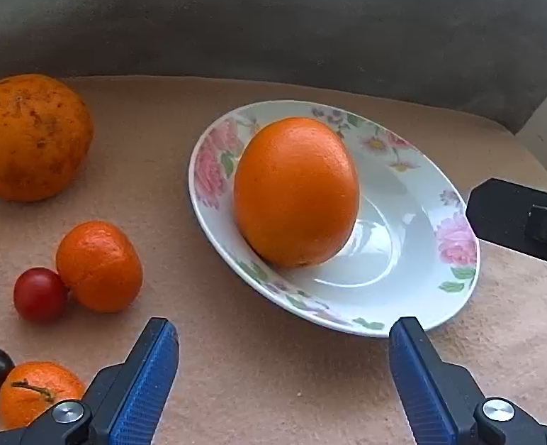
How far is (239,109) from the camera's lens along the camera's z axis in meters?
0.266

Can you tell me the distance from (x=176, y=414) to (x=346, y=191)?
0.128m

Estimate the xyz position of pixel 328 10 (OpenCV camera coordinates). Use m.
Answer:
(0.039, -0.154, 0.289)

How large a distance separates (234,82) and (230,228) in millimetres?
151

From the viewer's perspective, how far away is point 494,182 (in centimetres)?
11.5

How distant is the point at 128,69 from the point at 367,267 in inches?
8.12

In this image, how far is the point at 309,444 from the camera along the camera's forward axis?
170 millimetres

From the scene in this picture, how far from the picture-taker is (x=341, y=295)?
0.727 ft

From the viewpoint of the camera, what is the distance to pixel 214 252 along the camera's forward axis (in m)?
0.228

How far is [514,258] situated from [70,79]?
0.353 metres

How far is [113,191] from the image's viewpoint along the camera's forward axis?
0.765 feet

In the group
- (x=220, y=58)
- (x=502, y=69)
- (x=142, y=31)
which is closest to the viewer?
(x=142, y=31)

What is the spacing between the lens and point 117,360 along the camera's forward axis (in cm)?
17.3

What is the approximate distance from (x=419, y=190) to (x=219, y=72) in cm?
16.8

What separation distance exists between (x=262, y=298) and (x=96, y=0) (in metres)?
0.197

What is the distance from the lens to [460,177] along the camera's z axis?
1.144ft

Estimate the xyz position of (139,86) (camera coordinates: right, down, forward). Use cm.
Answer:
(-9.5, -9.5, 28.5)

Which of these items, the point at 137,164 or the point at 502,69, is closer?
the point at 137,164

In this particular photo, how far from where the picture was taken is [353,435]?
178 millimetres

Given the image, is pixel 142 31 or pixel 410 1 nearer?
pixel 142 31

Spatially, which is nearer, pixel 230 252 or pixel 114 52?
pixel 230 252

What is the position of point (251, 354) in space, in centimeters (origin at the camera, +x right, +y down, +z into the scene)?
(-1.0, 6.1, 19.4)

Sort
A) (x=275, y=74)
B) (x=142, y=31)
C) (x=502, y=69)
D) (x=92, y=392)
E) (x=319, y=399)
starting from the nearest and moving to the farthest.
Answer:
1. (x=92, y=392)
2. (x=319, y=399)
3. (x=142, y=31)
4. (x=275, y=74)
5. (x=502, y=69)
